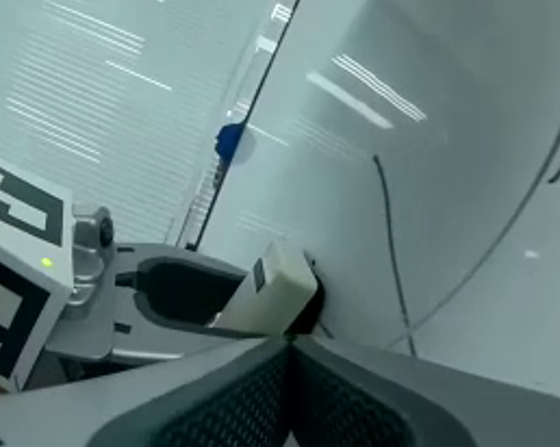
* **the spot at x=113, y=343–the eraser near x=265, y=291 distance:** 0.079 meters
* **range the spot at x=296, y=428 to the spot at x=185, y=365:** 0.048 meters
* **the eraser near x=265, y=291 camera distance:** 0.176 meters
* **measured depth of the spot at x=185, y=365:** 0.085 meters
